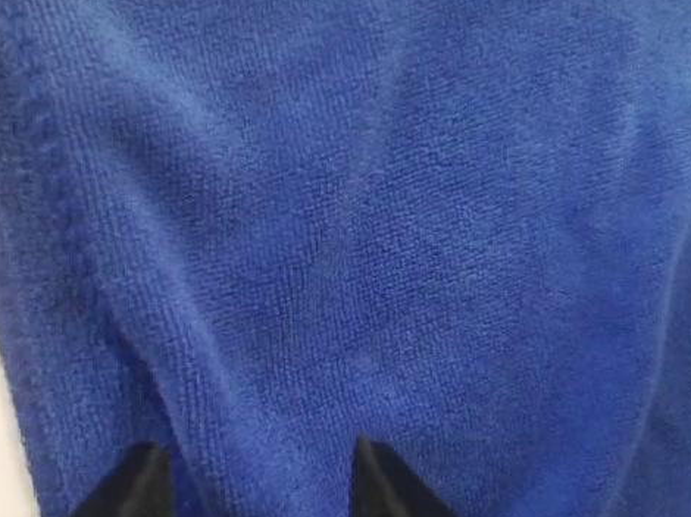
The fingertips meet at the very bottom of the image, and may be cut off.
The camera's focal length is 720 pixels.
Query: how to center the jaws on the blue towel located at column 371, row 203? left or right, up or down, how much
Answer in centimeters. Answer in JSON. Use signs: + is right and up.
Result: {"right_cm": 2.3, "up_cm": 3.9}
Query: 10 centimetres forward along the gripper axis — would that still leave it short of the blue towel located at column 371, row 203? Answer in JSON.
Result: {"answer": false}
